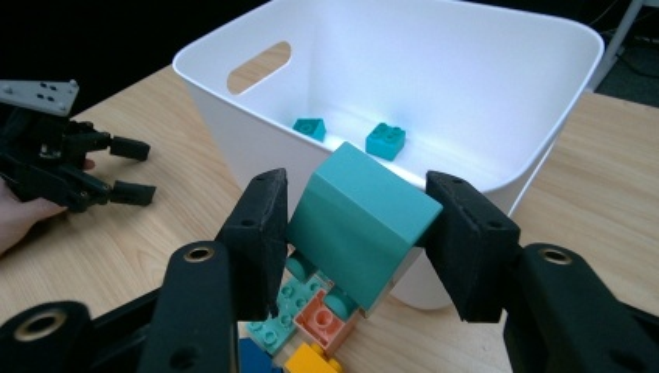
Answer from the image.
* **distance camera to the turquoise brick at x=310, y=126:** 37 centimetres
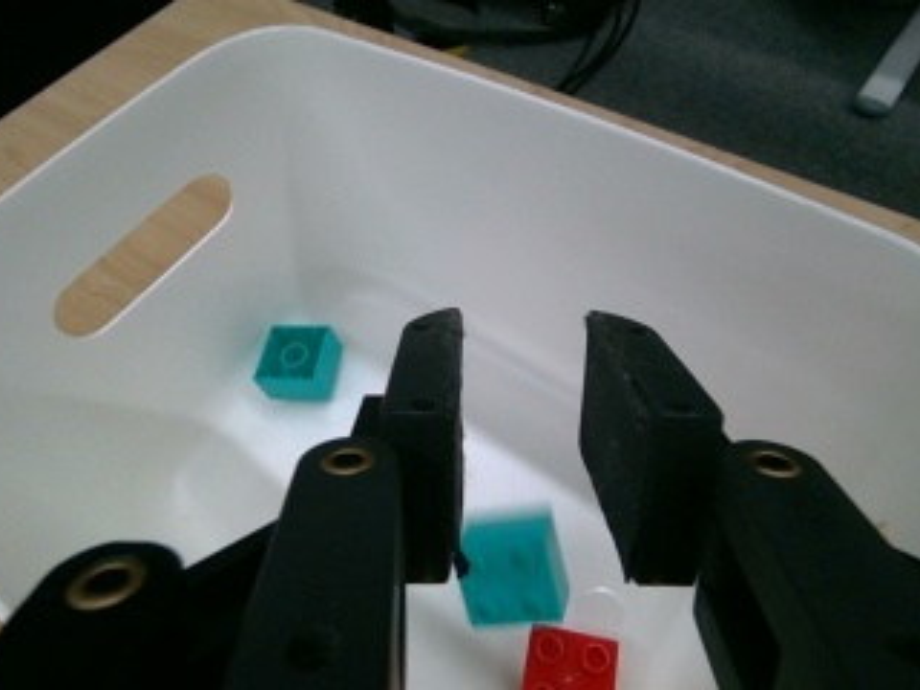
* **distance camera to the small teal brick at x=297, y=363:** 30 centimetres
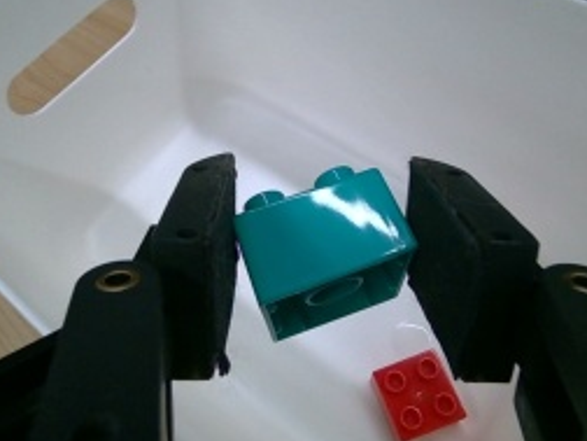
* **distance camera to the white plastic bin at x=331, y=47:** 26 centimetres
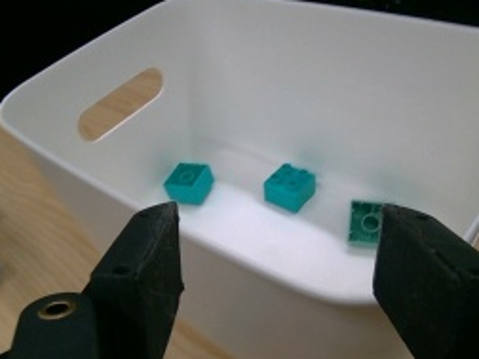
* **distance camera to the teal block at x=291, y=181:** 33 centimetres
